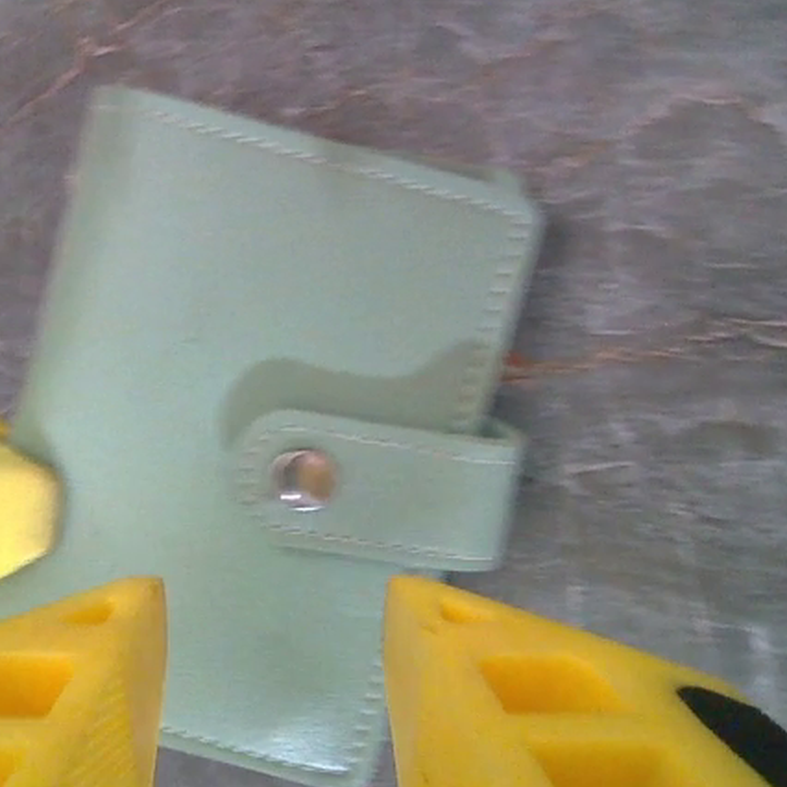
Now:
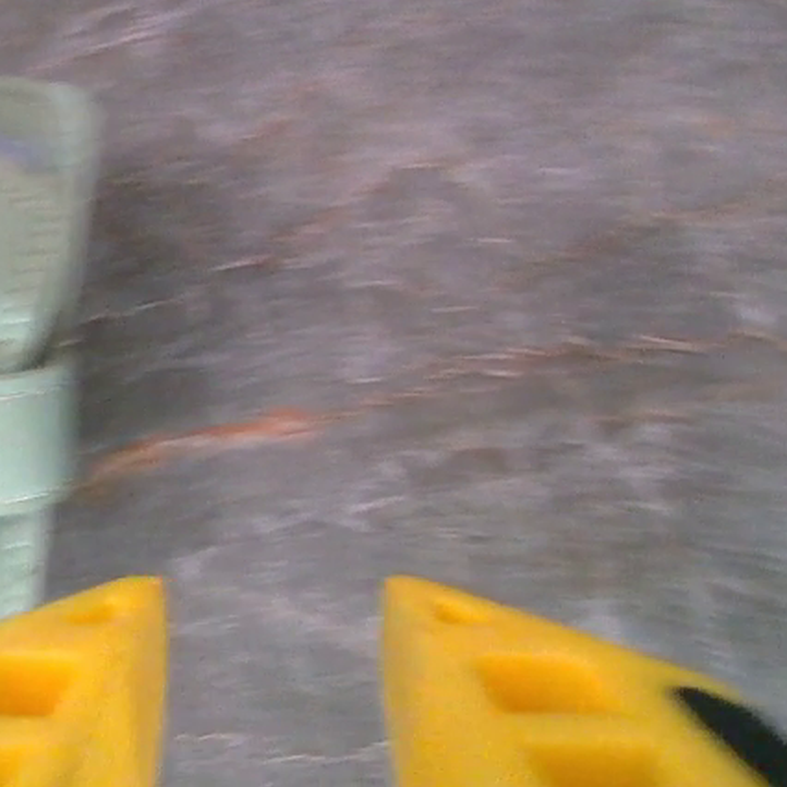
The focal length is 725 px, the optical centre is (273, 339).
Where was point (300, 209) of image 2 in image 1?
[559, 139]
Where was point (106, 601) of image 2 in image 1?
on the gripper
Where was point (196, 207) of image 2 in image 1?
[437, 127]
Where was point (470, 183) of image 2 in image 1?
[777, 127]
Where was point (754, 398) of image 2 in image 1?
out of view
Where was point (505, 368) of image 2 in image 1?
[783, 338]
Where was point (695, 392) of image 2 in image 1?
out of view
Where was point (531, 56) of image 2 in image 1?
out of view
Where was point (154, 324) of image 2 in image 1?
hidden
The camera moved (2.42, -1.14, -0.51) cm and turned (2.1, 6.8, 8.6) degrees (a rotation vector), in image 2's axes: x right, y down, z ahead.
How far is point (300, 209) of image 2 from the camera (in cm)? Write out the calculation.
Match in image 1: (559, 139)
Lens distortion: small
Without the rotation = (559, 139) rotated by (-2.1, -6.8, -8.6) degrees = (432, 142)
Shift in x = 432 - 300 = 132 px
Pixels from centre = 432 - 273 = 159 px
Depth = (focal length * move right - pixels from centre * move ahead) / shift = (725 * 2.42 - 159 * (-0.51)) / 132 = (1754.5 - (-81.09)) / 132 = 1835.59 / 132 = 13.9 cm
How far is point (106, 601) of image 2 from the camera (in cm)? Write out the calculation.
Match in image 1: it moves with the camera, so can't triangulate
Depth by eye ~ 8.2 cm
